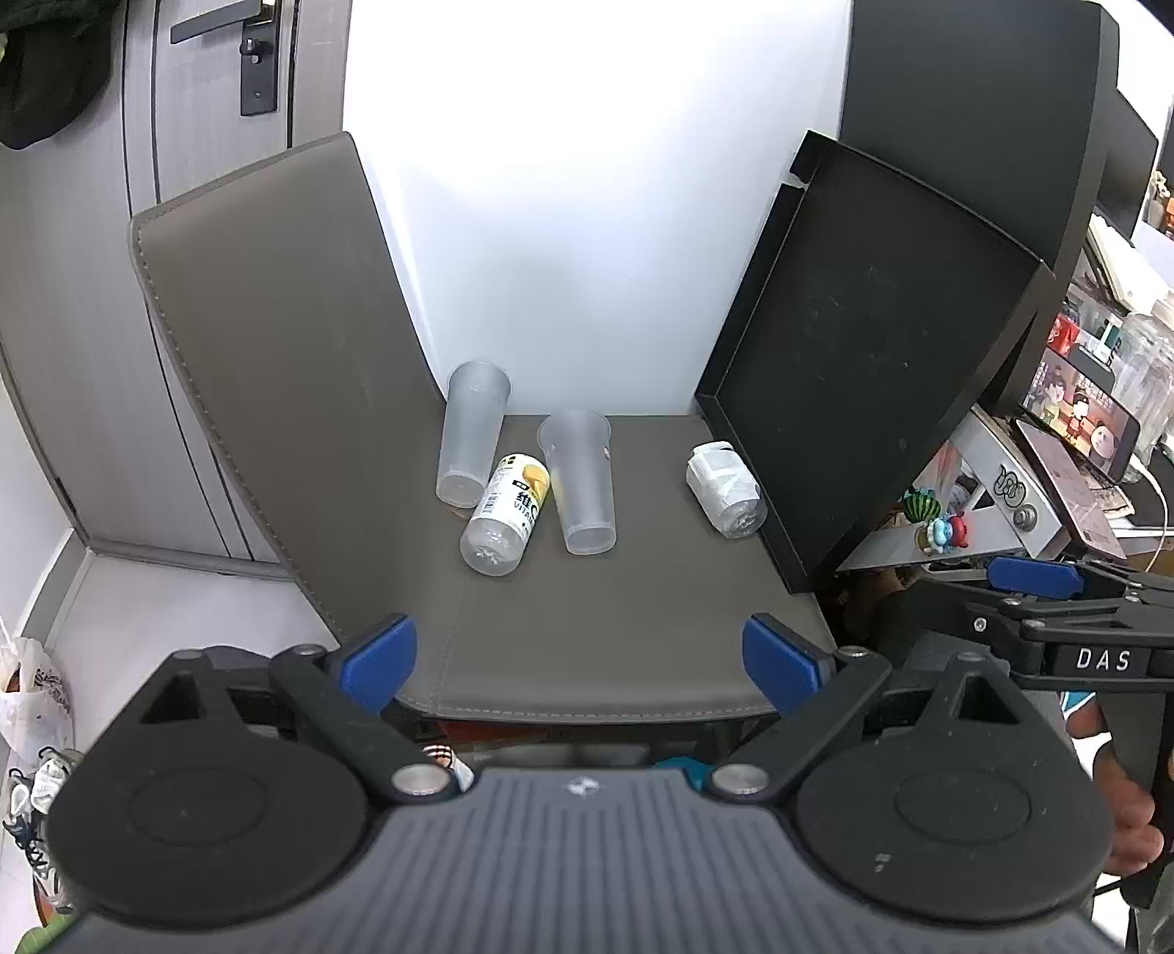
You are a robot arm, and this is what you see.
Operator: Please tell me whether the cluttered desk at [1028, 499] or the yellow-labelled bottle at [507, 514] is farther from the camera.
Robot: yellow-labelled bottle
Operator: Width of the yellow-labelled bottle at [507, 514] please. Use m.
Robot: 0.059
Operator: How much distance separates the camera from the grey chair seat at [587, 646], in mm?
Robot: 491
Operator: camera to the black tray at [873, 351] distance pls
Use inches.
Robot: 18.7
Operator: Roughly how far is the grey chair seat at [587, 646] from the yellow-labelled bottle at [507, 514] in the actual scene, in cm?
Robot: 14.8
